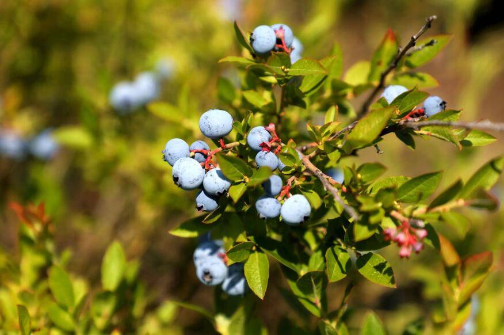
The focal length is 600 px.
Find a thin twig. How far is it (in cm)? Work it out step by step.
Location: (395, 64)
Edge pixels: (357, 117), (433, 15)
Size in the image = sqrt((433 - 357)**2 + (117 - 15)**2) = 127 px
True size ~ 4.2 cm
Distance = focal length * true size / size in the image = 600 * 4.2 / 127 = 19.8 cm
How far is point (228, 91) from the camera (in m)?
0.21
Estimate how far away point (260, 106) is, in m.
0.19
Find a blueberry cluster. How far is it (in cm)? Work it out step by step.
Location: (201, 161)
Edge pixels: (198, 209), (207, 110)
Size in the image = sqrt((207 - 198)**2 + (209 - 110)**2) = 99 px
True size ~ 2.9 cm
Distance = focal length * true size / size in the image = 600 * 2.9 / 99 = 17.6 cm
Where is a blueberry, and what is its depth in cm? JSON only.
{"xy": [216, 124], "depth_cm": 17.1}
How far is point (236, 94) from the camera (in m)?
0.22
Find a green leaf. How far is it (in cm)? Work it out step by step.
Location: (383, 56)
Edge pixels: (371, 81), (393, 31)
Size in the image = sqrt((393 - 371)**2 + (81 - 31)**2) = 55 px
True size ~ 1.9 cm
Distance = focal length * true size / size in the image = 600 * 1.9 / 55 = 20.7 cm
